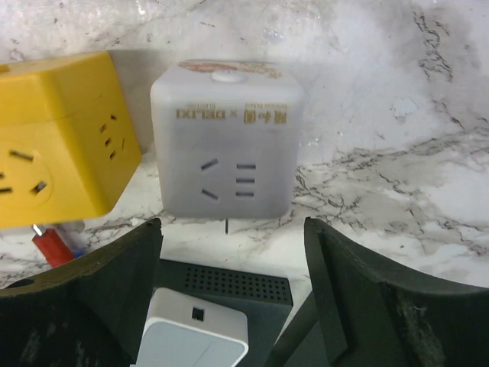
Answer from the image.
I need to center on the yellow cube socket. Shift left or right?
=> left
